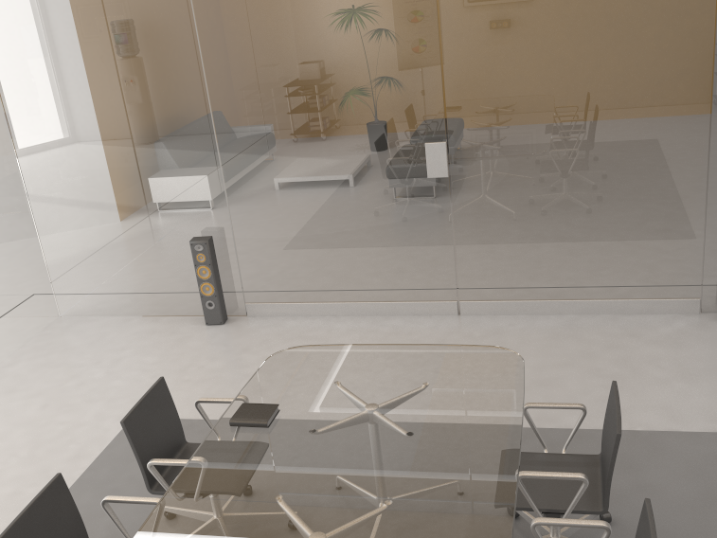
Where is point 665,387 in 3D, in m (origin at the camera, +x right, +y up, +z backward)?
(1.85, -0.72, -5.01)

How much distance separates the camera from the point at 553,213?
5882mm

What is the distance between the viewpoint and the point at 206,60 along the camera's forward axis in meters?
6.05

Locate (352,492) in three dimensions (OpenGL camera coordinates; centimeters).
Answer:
(-2, -85, -317)

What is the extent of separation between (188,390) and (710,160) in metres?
3.80

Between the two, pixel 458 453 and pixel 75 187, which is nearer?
pixel 458 453

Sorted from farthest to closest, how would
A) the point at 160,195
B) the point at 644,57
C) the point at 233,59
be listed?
the point at 160,195 > the point at 233,59 > the point at 644,57

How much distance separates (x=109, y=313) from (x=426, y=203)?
9.50 ft

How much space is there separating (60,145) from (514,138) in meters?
3.48

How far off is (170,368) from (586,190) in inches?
125

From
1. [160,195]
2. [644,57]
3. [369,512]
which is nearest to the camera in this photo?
[369,512]

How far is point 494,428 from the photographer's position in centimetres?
347

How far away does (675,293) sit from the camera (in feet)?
19.3

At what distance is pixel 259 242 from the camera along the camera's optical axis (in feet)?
21.3

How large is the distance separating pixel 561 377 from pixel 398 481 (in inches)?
93.1

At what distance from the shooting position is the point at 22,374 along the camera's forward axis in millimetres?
6205

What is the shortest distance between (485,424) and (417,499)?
1.87 feet

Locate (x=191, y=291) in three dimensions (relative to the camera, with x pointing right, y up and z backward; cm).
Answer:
(-135, -18, -681)

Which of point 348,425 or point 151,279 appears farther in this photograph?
point 151,279

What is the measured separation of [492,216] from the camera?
599 centimetres

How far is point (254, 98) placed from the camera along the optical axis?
6.08 m

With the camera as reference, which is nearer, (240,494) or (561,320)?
(240,494)

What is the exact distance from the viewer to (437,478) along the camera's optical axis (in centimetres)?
318
